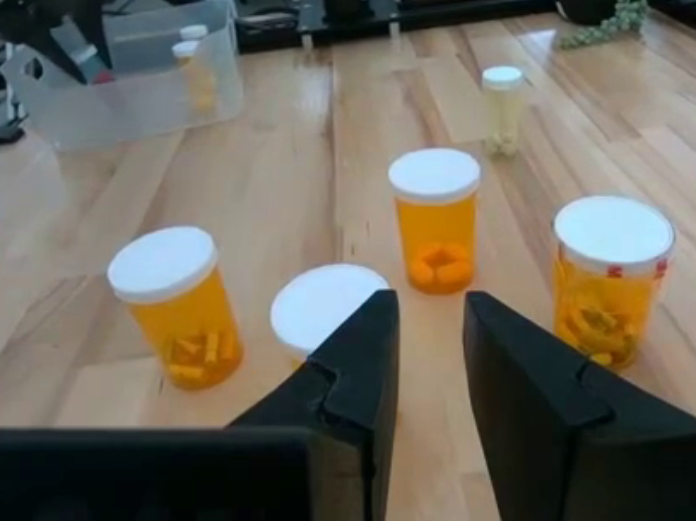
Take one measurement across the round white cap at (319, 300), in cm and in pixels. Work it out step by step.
Real size: about 4.1 cm
Opposite edges: (278, 336), (360, 267)
Size in the image = sqrt((360 - 278)^2 + (336 - 267)^2) = 107 px
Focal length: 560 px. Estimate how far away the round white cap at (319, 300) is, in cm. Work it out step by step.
Distance = focal length * real size / size in the image = 560 * 4.1 / 107 = 21.5 cm
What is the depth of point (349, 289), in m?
0.205
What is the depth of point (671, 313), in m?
0.271
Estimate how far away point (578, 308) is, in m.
0.230
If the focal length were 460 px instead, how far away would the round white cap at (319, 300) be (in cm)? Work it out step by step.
Distance = focal length * real size / size in the image = 460 * 4.1 / 107 = 17.6 cm
